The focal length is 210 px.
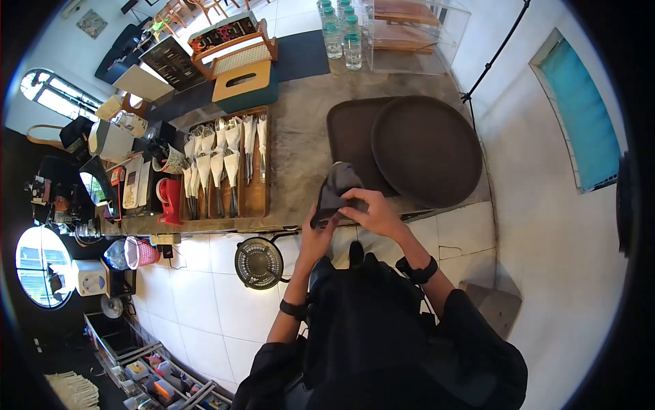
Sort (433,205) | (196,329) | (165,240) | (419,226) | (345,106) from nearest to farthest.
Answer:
(433,205)
(345,106)
(165,240)
(419,226)
(196,329)

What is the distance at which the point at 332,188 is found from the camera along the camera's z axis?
0.440 m

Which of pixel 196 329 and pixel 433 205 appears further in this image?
pixel 196 329

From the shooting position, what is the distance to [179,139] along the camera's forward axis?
29.08 inches

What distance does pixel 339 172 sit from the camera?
437 millimetres

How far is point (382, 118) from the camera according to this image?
54.0 cm

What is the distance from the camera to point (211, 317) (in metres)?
1.658

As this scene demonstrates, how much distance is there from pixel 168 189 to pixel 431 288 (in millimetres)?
825

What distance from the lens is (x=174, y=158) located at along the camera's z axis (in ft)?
1.973

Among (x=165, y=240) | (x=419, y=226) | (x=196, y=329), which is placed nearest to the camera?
(x=165, y=240)

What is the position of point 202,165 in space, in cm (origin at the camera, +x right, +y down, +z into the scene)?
(-35.4, -12.6, 58.8)

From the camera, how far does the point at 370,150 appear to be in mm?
544

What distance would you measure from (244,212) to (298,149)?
245 millimetres

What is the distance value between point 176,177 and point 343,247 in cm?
115.6

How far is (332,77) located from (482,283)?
1.953 meters

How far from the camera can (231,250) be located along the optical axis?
165.1 cm

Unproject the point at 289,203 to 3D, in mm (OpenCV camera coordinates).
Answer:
(-68, -4, 581)

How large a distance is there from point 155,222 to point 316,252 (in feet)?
2.241

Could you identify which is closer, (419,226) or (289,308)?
(289,308)

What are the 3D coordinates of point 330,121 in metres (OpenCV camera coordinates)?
(0.047, -0.245, 0.580)

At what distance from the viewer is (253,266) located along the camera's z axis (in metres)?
1.114

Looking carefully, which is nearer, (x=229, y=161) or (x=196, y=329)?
(x=229, y=161)

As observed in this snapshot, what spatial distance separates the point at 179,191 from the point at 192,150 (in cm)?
15.1
